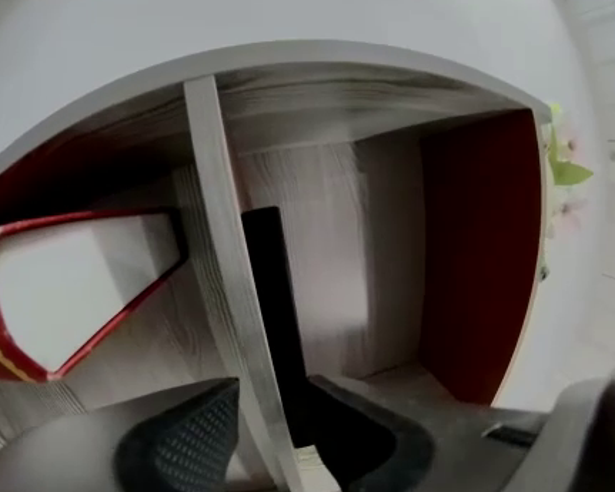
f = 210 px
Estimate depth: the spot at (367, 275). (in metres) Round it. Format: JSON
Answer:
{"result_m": 0.24}
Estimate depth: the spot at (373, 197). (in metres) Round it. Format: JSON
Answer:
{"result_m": 0.23}
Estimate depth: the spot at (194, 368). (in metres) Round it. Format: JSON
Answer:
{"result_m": 0.21}
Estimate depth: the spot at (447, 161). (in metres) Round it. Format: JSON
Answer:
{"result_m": 0.21}
